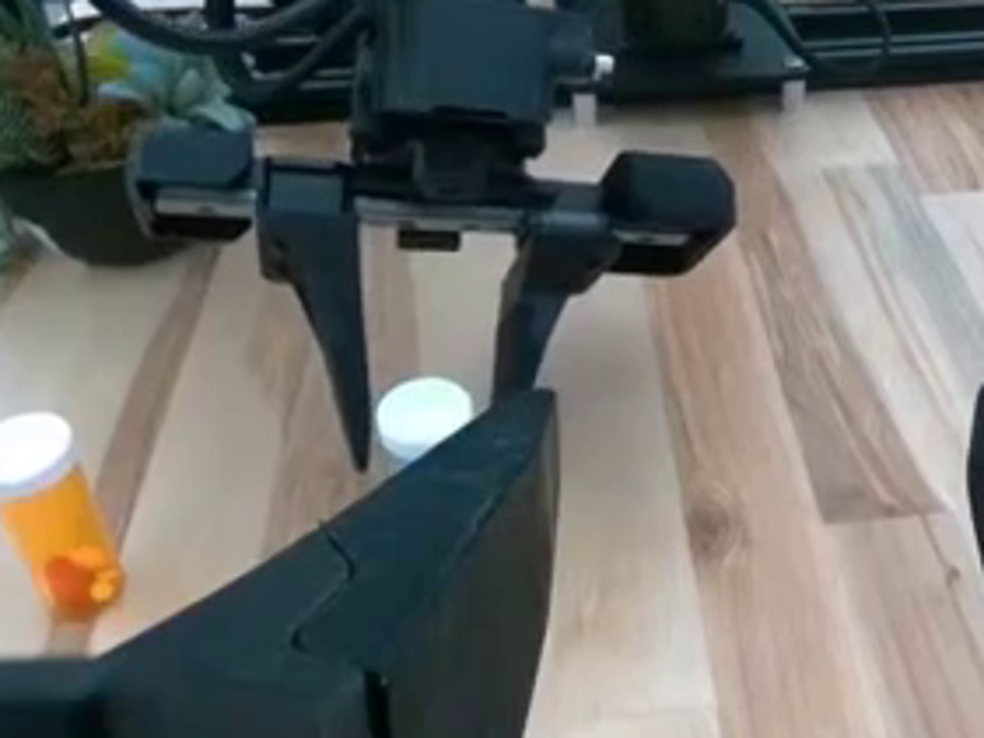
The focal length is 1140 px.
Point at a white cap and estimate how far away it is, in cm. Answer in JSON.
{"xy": [425, 407], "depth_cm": 31.8}
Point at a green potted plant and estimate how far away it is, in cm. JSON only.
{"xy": [29, 99], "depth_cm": 41.1}
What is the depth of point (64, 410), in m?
0.40
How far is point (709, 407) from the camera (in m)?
0.41
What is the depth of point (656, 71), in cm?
57.6
